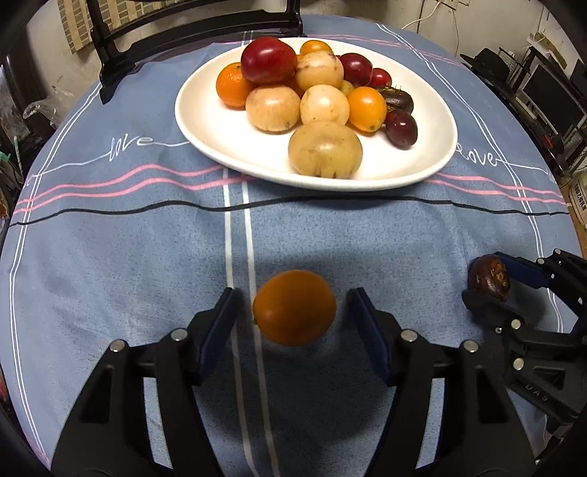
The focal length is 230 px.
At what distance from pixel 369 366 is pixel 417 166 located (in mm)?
135

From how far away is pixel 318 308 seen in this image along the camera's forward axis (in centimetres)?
9.6

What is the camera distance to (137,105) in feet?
0.64

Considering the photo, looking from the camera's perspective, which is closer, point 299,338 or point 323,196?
point 299,338

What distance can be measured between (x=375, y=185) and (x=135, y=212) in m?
0.16

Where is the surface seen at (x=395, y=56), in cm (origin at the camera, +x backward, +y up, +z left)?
(-25.5, 28.8, -16.7)

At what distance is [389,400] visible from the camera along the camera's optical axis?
0.310ft

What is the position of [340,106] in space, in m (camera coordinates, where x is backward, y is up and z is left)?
(-0.136, 0.087, -0.033)

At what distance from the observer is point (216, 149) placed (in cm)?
13.9

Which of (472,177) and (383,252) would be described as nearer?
(383,252)

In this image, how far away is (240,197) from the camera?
0.14m

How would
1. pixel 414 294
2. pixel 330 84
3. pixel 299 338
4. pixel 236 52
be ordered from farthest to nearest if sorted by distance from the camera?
pixel 236 52 → pixel 330 84 → pixel 414 294 → pixel 299 338

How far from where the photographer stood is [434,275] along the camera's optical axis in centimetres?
12.7

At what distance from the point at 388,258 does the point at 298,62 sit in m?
0.16

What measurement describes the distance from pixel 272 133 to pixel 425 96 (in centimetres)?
17.1

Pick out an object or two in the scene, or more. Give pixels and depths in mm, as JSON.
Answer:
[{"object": "orange fruit", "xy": [294, 307], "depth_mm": 94}, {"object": "white plate", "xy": [206, 121], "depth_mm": 159}]

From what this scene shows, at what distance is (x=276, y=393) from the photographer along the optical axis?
98 mm

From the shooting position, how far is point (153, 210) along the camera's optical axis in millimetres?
138
